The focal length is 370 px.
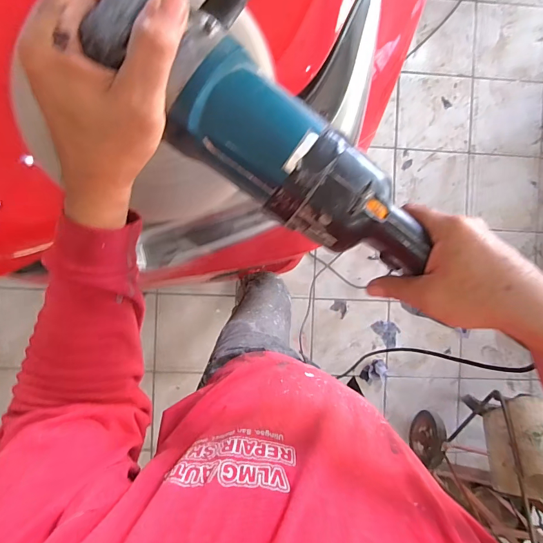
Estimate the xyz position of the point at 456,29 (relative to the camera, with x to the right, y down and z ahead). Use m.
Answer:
(0.725, -0.945, 1.448)

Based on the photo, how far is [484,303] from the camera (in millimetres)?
269

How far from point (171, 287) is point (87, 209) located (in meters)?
1.174

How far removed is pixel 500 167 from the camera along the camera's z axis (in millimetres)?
1467

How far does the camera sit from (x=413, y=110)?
1.441 meters

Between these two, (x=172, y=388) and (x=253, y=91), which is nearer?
(x=253, y=91)

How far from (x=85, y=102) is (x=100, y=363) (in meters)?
0.206

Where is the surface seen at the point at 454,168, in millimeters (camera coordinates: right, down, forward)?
(719, -403, 1451)

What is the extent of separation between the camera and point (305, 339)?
1424 mm

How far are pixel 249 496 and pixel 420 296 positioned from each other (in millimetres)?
195

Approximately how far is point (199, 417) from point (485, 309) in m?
0.305

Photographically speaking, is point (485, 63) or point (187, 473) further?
point (485, 63)

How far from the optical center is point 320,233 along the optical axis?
302 millimetres

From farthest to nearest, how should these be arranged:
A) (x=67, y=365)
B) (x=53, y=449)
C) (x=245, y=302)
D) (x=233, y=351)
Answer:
(x=245, y=302) > (x=233, y=351) > (x=67, y=365) > (x=53, y=449)

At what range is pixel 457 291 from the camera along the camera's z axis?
278 mm

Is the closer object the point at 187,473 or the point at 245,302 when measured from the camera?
the point at 187,473

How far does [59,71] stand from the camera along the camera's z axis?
203 mm

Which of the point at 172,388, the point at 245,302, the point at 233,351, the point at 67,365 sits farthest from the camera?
the point at 172,388

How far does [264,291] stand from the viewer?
2.775 feet

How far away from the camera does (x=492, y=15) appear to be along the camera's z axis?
4.738ft

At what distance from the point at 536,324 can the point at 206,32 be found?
314mm

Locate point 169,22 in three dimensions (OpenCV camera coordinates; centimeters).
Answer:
(-5.6, -13.8, 20.6)

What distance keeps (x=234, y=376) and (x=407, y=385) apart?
3.822 feet
